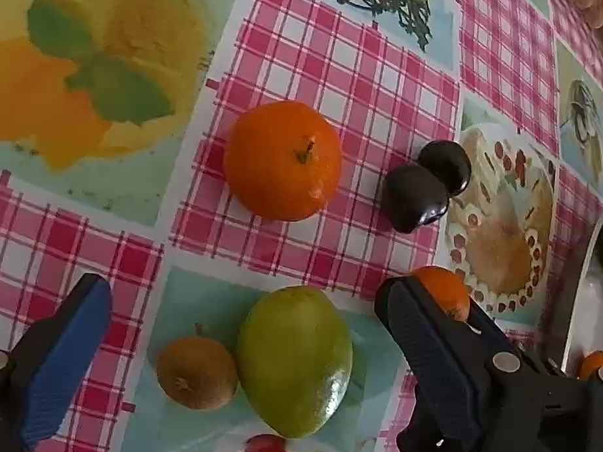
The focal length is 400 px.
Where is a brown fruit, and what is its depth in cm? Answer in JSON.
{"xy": [195, 366], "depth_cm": 11.0}
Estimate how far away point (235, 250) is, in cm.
14.2
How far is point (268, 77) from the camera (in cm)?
15.8
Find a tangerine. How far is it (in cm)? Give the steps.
Location: (282, 162)
Edges: (273, 219), (292, 101)
Size in the image = √((292 − 273)² + (219 − 101)²) = 120 px
Physical size ≈ 3.8 cm
Distance from the camera = focal length × physical size / size in the image = 400 × 3.8 / 120 = 12.7 cm
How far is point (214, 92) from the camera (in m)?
0.149
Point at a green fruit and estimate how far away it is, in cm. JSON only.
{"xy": [293, 351], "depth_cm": 11.0}
